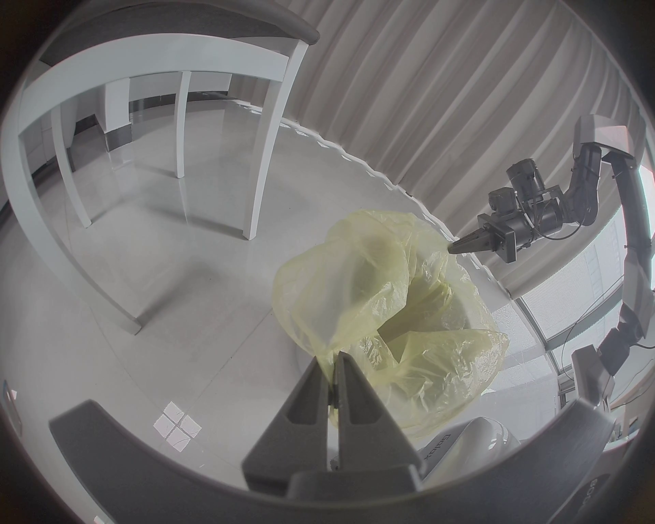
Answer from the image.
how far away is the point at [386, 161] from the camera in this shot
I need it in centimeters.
I'd estimate 112.0 centimeters.
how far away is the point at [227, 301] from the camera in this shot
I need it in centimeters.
I'd estimate 32.9 centimeters.
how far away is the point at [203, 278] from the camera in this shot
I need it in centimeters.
I'd estimate 33.0 centimeters.
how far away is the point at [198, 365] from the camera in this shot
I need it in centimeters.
I'd estimate 23.9 centimeters.
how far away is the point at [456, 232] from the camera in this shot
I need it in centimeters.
I'd estimate 113.7 centimeters.
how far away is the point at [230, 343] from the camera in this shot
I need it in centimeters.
I'd estimate 28.8 centimeters.
